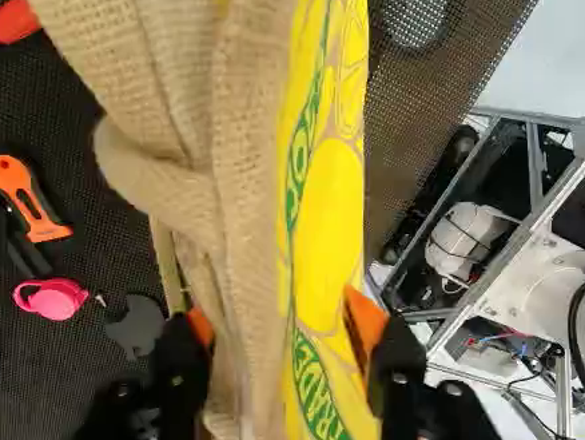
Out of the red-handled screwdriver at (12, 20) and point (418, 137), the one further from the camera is point (418, 137).
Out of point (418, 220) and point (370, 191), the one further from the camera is point (418, 220).
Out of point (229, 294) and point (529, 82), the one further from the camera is point (529, 82).
